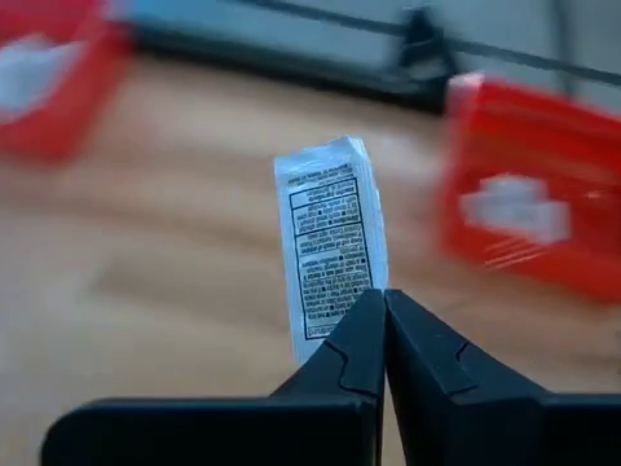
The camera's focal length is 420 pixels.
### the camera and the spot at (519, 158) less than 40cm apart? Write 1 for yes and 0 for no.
1

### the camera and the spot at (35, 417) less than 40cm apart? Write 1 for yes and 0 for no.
1

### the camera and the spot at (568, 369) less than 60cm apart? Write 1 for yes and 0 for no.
1

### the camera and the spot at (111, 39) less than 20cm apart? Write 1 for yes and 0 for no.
0

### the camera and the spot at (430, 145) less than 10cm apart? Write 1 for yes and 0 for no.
0

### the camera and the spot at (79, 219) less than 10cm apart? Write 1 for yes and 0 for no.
0

